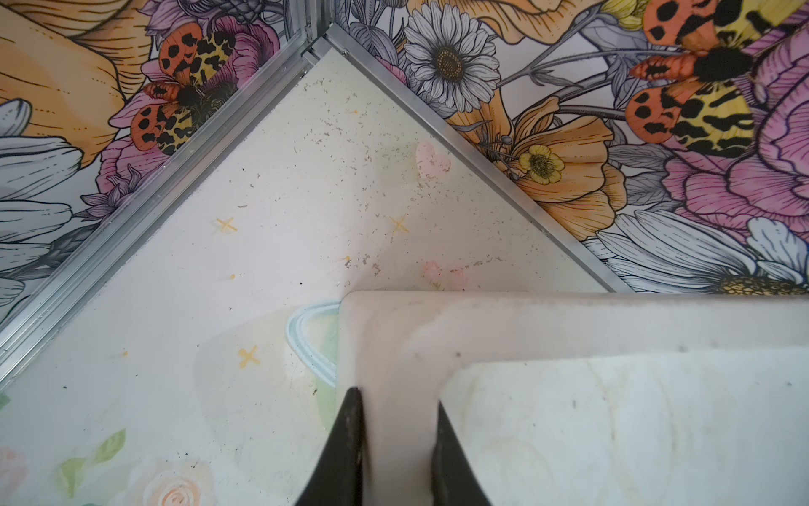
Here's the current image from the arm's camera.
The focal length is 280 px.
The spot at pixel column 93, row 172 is 4.2 cm above the table.
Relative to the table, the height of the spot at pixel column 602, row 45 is 16.9 cm.
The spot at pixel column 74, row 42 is 12.5 cm above the table.
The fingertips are 23.2 cm off the table.
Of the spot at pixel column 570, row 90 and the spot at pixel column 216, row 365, the spot at pixel column 570, row 90 is higher.
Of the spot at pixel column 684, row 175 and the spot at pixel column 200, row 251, the spot at pixel column 200, row 251 is lower.
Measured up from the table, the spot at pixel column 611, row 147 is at 11.5 cm.
